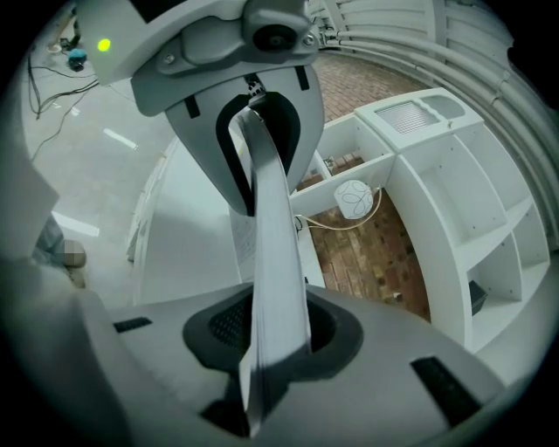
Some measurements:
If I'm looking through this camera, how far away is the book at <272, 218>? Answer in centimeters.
7.0
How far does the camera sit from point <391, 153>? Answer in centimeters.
32.8
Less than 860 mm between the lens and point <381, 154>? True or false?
True.
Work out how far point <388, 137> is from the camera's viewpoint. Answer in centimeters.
32.8
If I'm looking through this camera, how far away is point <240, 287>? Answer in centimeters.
9.2
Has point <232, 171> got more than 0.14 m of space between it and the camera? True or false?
False.
